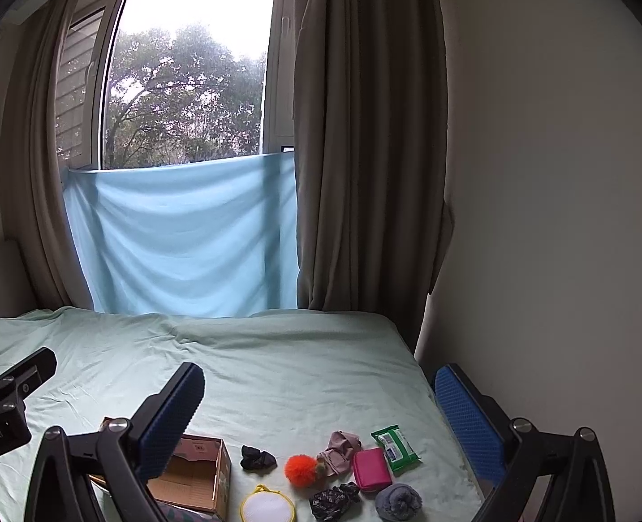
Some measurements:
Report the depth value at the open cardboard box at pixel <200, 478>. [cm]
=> Around 41.0 cm
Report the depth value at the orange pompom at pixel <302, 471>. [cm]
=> Around 42.1 cm
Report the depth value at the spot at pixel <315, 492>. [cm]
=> Around 41.7 cm
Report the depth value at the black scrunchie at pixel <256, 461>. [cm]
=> Around 46.2 cm
